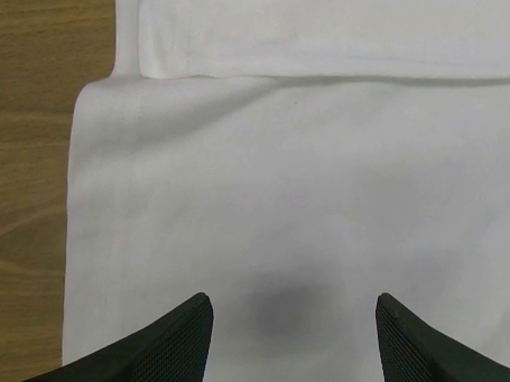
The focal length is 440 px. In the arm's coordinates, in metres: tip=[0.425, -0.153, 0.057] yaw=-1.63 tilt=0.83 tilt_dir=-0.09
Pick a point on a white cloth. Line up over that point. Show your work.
White cloth: pixel (415, 26)
Spot straight below the gripper: (291, 289)
Offset right in the image ≈ 0.051 m
Offset up in the image ≈ 0.110 m
Image right, in the arm's axes = (cos(yaw), sin(yaw)) = (cos(-1.63), sin(-1.63)) = (-0.059, -0.998)
Image up, in the arm's axes = (-sin(yaw), cos(yaw)) = (0.998, -0.059)
Move = offset right × image right + offset up × image up = 0.051 × (-0.059, -0.998) + 0.110 × (0.998, -0.059) = (0.107, -0.057) m
Target = tip + move = (0.425, -0.153) + (0.107, -0.057) = (0.532, -0.210) m
Distance to move = √(0.107² + (-0.057)²) = 0.121 m
Lined up already (within 0.02 m)? 0.121 ≥ 0.02, so no
